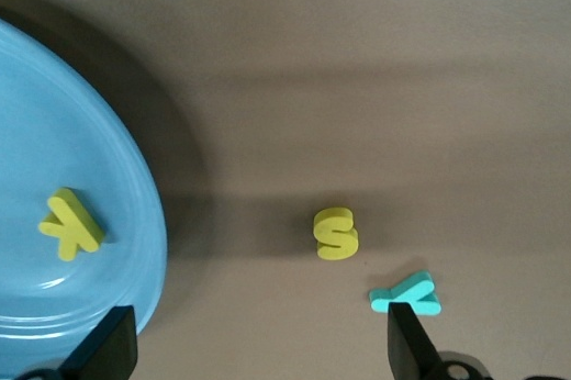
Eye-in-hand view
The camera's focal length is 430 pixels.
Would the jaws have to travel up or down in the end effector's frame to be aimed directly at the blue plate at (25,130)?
up

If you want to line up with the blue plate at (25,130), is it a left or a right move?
left

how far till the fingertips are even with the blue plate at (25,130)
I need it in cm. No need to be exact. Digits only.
2

